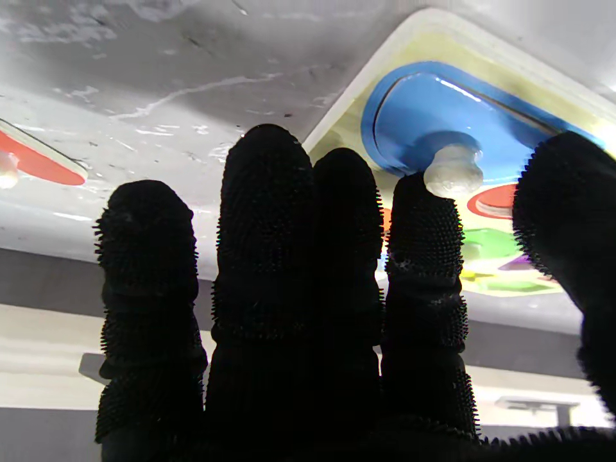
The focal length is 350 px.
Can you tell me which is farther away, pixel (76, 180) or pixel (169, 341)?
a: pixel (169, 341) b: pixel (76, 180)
b
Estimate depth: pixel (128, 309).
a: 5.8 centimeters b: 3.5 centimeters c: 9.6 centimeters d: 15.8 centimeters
c
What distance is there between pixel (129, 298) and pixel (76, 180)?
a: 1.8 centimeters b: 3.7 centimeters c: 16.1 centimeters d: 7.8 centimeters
d
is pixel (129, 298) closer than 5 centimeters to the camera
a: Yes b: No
b
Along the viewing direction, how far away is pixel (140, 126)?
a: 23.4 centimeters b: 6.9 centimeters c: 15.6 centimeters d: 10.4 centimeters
d
